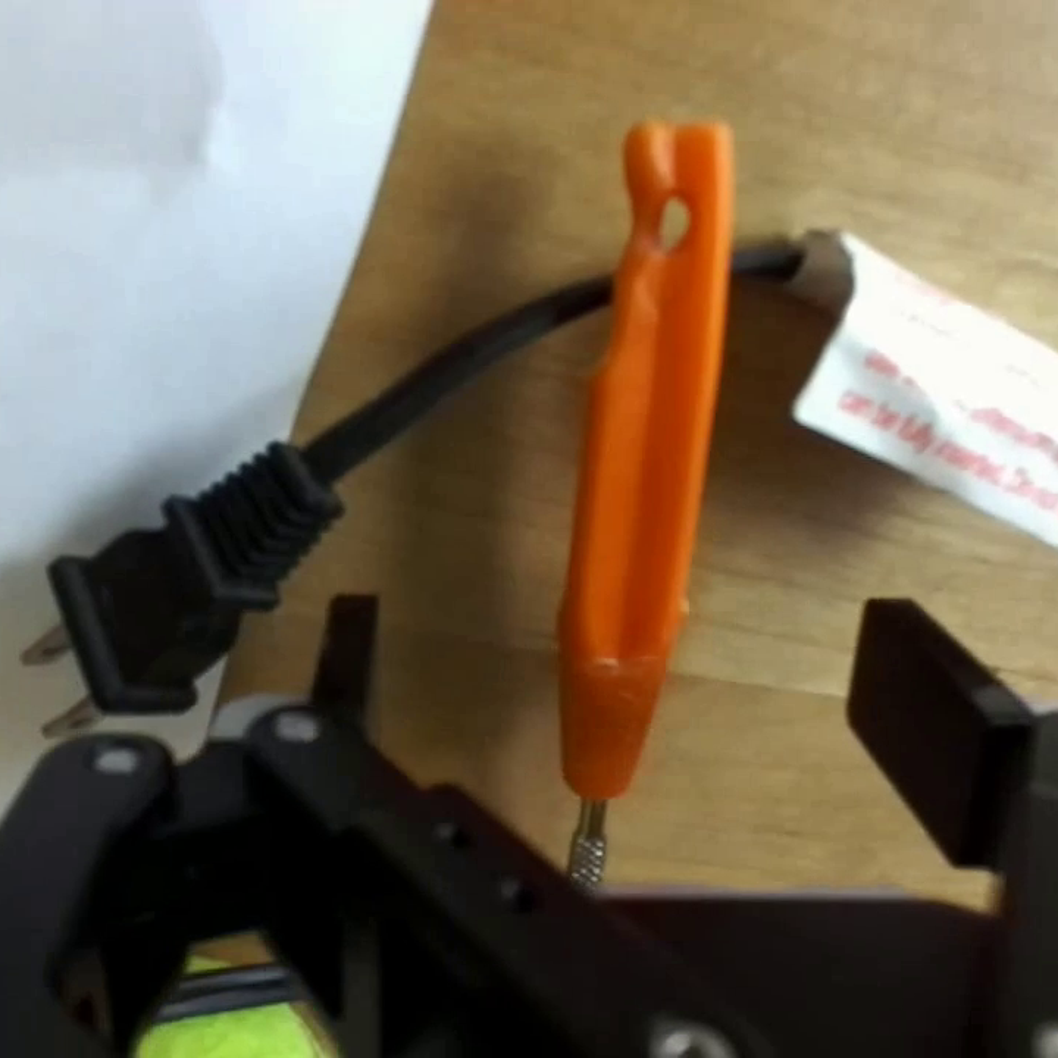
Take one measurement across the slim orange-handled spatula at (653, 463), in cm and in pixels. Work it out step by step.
True size: about 1.7 cm
Opposite edges: (582, 454), (705, 471)
Size in the image = sqrt((705 - 582)^2 + (471 - 454)^2) = 124 px
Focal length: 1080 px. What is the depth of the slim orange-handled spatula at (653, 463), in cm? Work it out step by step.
Depth = focal length * true size / size in the image = 1080 * 1.7 / 124 = 14.8 cm
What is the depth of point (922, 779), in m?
0.142
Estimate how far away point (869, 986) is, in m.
0.085
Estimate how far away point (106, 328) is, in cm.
14.6
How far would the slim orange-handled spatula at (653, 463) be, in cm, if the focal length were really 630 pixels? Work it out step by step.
Depth = focal length * true size / size in the image = 630 * 1.7 / 124 = 8.6 cm
